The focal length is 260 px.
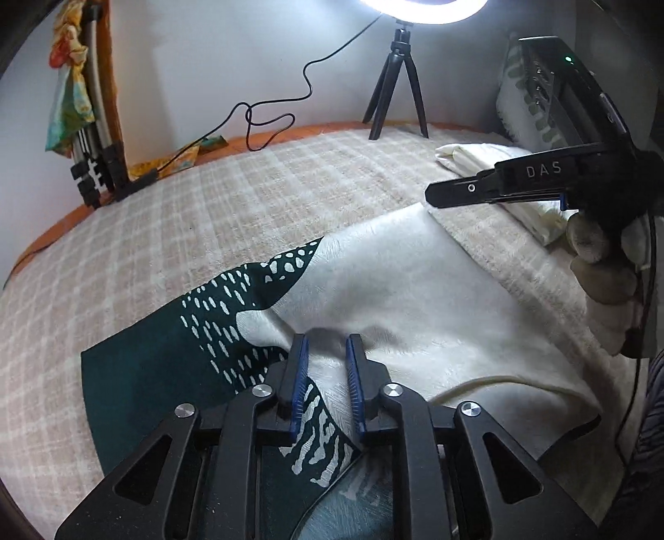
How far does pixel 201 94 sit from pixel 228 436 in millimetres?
380

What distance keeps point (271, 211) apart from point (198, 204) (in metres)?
0.08

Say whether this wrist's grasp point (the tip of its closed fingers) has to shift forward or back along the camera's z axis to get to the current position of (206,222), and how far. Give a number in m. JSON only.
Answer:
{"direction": "forward", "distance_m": 0.059}

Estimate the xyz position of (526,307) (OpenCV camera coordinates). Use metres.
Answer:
(0.142, 0.023, 0.141)

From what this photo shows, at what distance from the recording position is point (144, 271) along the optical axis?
153 mm

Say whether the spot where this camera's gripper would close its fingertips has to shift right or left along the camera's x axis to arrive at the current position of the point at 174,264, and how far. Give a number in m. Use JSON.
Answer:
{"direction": "left", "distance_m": 0.110}

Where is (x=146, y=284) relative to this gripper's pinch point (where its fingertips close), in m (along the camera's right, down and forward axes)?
(-0.129, -0.028, 0.015)

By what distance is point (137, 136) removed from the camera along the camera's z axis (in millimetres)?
238

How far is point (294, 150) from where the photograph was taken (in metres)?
0.28

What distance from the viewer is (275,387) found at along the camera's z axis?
0.08 m

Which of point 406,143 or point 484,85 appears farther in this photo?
point 484,85

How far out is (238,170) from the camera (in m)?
0.25

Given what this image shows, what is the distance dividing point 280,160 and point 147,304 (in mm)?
207

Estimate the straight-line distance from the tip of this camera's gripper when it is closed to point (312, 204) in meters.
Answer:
0.12

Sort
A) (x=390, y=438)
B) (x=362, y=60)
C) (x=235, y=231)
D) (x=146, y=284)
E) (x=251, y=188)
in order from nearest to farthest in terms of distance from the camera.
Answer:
(x=390, y=438) < (x=146, y=284) < (x=235, y=231) < (x=251, y=188) < (x=362, y=60)

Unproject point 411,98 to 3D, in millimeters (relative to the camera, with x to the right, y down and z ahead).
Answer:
(147, -314, 354)

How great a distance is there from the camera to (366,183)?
0.23 meters

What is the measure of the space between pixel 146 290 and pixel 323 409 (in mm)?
139

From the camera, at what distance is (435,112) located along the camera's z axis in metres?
0.40

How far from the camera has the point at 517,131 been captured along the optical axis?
0.47 metres

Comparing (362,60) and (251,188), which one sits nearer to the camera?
(251,188)

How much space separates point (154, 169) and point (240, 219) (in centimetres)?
18.5

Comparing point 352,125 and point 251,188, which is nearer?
point 251,188

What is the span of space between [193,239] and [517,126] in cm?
78.8

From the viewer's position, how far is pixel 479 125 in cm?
48.6

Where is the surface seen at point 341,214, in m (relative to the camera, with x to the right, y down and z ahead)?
(0.010, -0.047, 0.195)

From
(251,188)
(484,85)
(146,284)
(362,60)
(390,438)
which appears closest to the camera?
(390,438)
